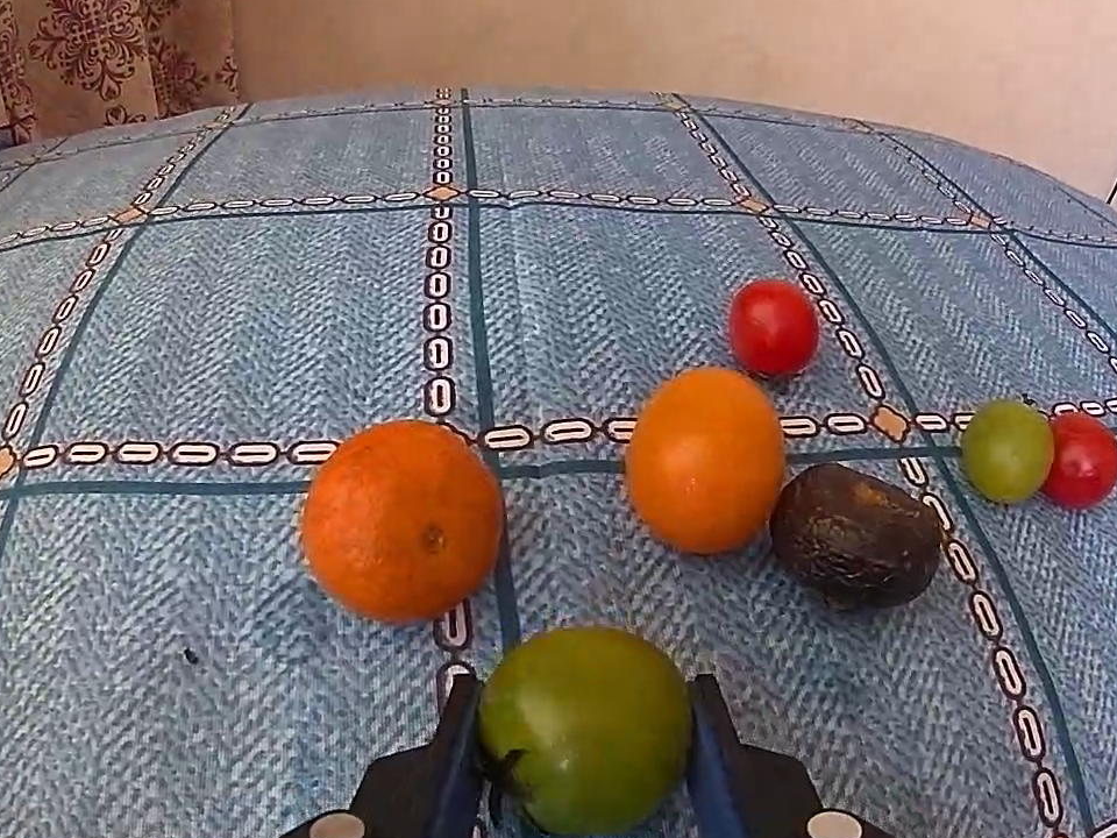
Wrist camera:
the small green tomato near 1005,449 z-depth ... 16.7 centimeters
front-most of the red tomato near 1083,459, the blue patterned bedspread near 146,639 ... The blue patterned bedspread
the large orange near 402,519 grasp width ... 3.8 centimeters
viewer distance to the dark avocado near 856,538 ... 13.5 centimeters
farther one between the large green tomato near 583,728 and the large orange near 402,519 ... The large orange
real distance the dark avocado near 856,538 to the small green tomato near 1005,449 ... 7.1 centimeters
